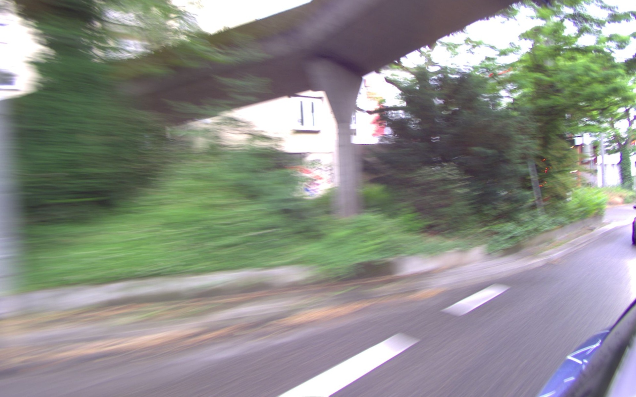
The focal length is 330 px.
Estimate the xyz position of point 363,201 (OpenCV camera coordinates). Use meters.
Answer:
(1.45, 0.21, 9.58)

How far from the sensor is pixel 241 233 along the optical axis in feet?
15.2

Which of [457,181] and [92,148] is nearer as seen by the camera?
[92,148]

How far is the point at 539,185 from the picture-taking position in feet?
35.3

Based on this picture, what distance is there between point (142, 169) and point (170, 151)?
81cm

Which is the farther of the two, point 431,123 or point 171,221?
point 431,123

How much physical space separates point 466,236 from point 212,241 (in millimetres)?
5893

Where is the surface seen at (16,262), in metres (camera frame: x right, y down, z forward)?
(-3.56, 0.79, 3.93)

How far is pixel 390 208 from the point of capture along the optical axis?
8874 mm

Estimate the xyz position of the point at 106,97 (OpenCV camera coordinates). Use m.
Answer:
(-3.02, -1.36, 4.79)

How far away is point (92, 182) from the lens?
4491mm

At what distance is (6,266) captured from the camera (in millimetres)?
3709

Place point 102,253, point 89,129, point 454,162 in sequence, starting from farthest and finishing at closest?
point 454,162
point 89,129
point 102,253

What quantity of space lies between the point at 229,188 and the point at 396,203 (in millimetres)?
5598

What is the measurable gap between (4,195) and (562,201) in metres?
15.0

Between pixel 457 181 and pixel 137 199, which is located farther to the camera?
pixel 457 181

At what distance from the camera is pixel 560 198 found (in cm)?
1157

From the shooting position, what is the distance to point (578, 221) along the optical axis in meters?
10.7

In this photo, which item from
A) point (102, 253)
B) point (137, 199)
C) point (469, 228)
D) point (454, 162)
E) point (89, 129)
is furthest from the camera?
point (454, 162)

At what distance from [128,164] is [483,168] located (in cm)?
795

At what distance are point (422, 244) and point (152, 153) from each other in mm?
5693

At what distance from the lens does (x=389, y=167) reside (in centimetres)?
884

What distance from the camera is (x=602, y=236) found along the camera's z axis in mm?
10102
